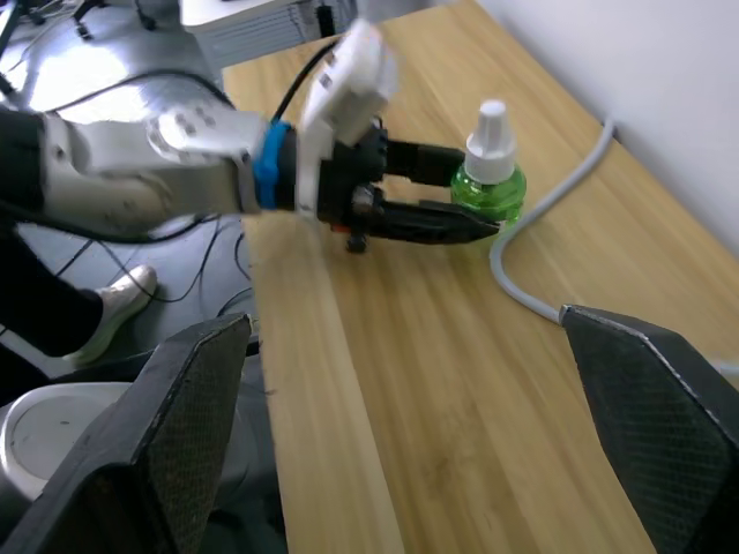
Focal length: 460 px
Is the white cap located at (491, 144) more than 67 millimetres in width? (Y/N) N
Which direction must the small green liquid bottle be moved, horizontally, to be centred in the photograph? Left
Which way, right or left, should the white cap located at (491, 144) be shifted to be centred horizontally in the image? Left
